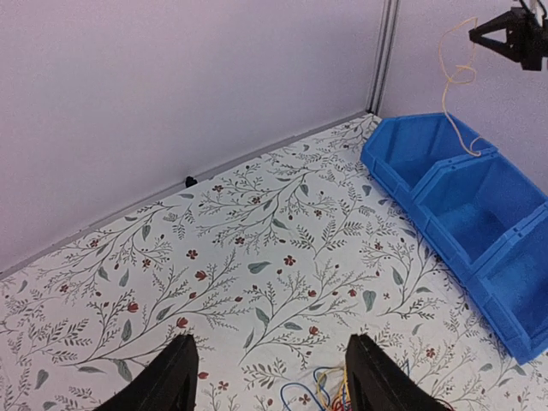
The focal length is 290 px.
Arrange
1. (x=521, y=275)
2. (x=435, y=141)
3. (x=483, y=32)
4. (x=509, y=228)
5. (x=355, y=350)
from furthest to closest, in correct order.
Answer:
1. (x=435, y=141)
2. (x=509, y=228)
3. (x=521, y=275)
4. (x=483, y=32)
5. (x=355, y=350)

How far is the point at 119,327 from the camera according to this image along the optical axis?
321 millimetres

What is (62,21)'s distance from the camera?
25.9 centimetres

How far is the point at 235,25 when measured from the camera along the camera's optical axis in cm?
42.0

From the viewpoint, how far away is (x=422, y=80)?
2.099 feet

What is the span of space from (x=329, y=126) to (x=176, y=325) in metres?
0.571

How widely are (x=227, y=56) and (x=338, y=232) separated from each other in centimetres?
34.6

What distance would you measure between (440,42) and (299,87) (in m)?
0.374

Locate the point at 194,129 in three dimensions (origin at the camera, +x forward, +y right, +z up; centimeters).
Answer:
(49.9, -13.7, 12.8)

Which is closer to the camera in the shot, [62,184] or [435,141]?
[62,184]

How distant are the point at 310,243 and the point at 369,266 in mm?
95

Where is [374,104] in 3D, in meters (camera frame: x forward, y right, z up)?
(0.783, 0.301, 0.281)

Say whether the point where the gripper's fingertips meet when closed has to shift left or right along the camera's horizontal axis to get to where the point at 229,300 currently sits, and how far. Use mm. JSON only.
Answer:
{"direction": "left", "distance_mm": 54}

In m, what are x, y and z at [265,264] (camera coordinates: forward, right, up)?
(0.405, -0.008, -0.088)

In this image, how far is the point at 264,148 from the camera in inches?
24.67

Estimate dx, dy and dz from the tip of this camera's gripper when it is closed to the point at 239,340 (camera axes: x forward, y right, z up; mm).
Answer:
(230, -39, -116)

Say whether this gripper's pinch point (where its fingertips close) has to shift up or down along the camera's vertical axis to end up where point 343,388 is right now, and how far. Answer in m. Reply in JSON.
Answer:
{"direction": "down", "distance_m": 0.161}

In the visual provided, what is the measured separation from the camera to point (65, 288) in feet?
1.156

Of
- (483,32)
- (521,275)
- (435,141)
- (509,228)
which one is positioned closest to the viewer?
(483,32)

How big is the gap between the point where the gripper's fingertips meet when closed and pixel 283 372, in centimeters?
24.9

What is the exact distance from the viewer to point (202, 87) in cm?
45.8

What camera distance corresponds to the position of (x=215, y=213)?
473 millimetres

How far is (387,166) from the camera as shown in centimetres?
48.1

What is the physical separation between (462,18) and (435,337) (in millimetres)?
651

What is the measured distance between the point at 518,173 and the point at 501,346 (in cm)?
31.1

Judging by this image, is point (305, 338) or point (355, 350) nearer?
point (355, 350)

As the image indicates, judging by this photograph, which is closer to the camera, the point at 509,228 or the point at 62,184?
the point at 62,184
